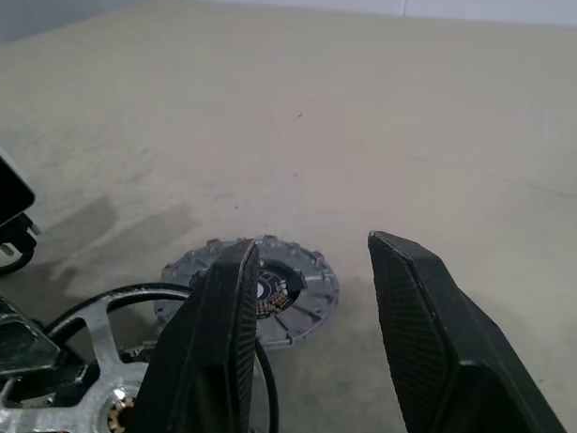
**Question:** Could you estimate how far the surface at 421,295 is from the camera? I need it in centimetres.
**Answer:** 6.9 cm

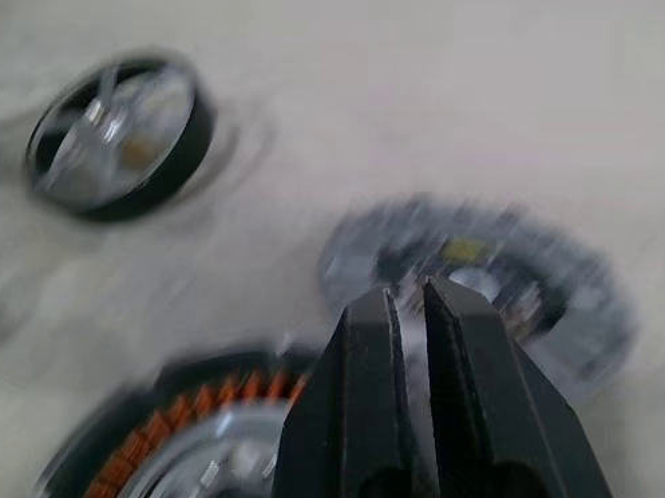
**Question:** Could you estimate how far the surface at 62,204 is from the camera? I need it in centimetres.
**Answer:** 21.6 cm

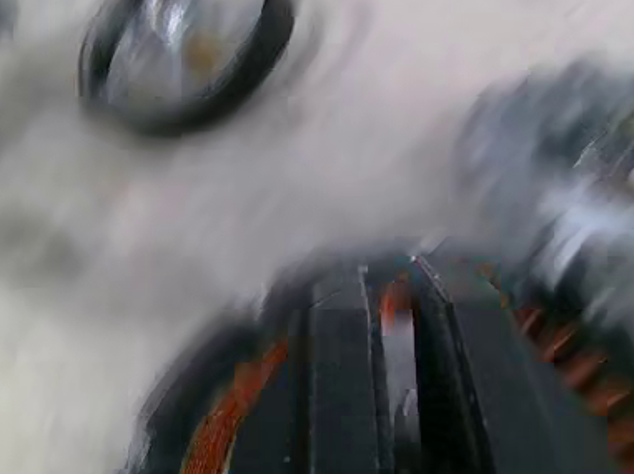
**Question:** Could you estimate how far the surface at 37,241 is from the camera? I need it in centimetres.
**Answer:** 21.9 cm

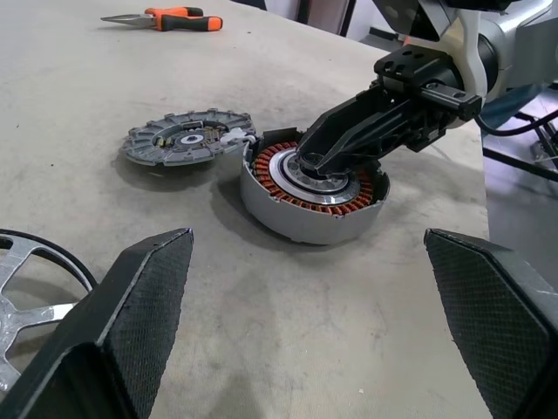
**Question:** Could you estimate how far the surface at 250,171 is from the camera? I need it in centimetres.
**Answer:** 21.3 cm

